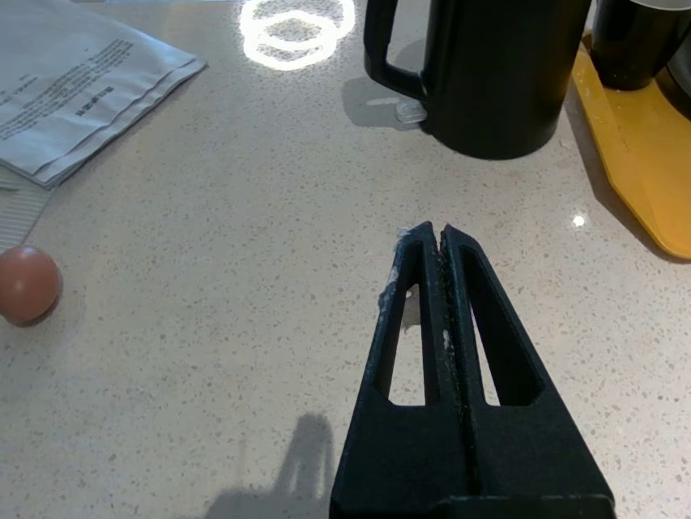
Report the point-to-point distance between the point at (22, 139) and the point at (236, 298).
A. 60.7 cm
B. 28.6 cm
B.
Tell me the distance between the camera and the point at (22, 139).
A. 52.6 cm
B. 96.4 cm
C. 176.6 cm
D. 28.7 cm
A.
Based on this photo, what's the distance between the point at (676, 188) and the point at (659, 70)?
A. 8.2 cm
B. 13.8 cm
B.
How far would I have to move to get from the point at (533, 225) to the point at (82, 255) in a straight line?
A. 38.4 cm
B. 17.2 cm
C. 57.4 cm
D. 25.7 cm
A.
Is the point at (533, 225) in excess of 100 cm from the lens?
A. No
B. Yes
A.
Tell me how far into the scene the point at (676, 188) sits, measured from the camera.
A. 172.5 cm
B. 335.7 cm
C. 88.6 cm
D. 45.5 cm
D.
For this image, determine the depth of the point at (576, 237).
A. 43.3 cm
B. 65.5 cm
A.
